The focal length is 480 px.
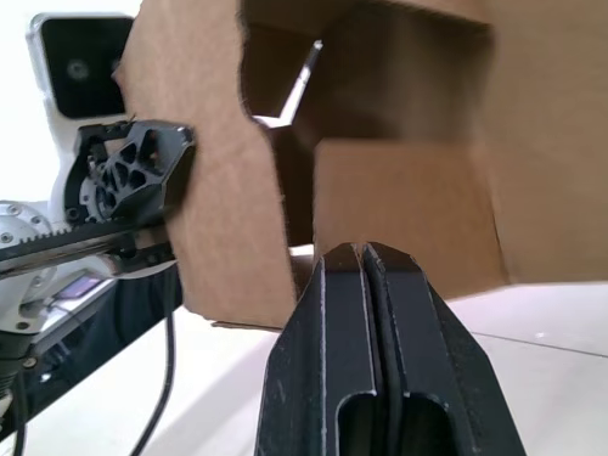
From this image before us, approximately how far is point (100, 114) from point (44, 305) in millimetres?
127

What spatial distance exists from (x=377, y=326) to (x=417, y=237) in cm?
5.2

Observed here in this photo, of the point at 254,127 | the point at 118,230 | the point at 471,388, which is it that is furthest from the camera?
the point at 118,230

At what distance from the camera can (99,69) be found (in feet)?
0.635

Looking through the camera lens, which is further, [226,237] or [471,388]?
[226,237]

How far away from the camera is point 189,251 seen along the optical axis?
0.511 feet

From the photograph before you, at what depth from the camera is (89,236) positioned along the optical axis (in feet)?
0.557

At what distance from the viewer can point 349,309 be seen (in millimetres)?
70

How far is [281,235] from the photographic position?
100 millimetres

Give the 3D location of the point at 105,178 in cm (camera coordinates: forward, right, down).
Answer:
(17.4, -7.0, -1.8)

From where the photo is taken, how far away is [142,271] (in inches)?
7.52

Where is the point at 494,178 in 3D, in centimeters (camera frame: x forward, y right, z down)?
(12.6, 5.2, -1.3)

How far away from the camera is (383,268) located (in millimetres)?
78

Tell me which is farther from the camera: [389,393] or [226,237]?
[226,237]

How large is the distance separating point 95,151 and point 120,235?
34mm

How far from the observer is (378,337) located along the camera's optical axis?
6.8 cm

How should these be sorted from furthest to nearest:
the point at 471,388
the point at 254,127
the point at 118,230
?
the point at 118,230
the point at 254,127
the point at 471,388

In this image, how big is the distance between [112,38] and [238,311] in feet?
0.437

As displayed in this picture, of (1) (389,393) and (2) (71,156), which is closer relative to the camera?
(1) (389,393)

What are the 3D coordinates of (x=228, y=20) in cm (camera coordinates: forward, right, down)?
(10.1, -1.6, -4.4)

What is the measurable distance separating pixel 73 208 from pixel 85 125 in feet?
0.111

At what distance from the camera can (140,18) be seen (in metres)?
0.150

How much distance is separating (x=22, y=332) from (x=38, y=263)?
4.68 inches
